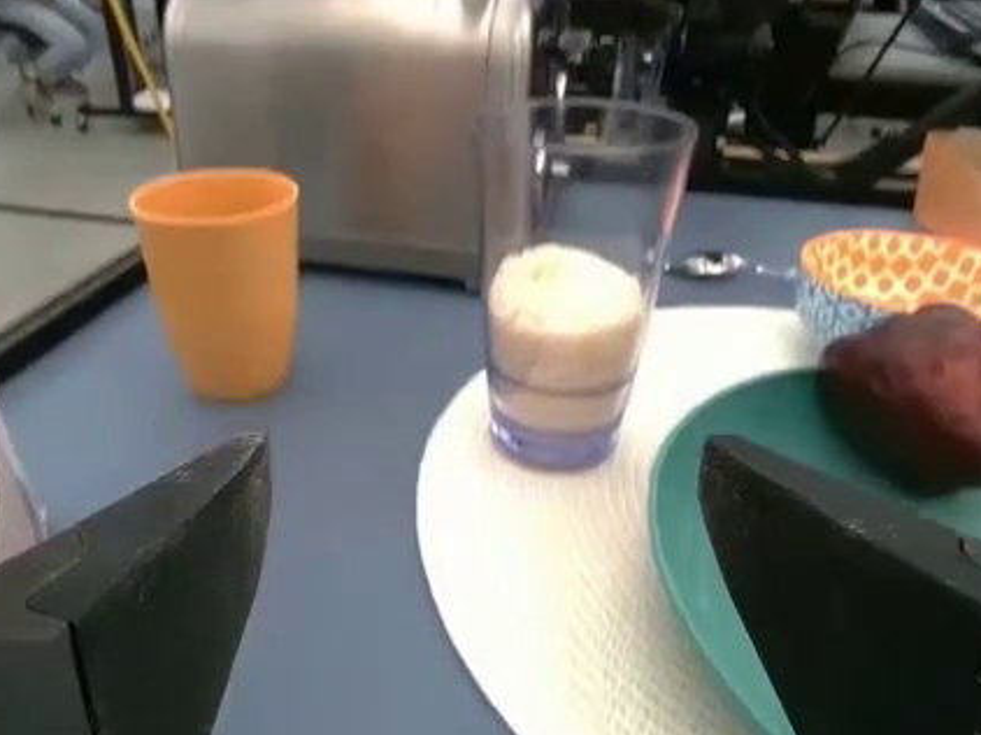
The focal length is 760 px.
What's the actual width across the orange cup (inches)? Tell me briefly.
Maybe 2.7 inches.
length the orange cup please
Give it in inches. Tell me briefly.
Somewhere around 4.6 inches.
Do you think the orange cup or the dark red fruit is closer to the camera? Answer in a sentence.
That's the dark red fruit.
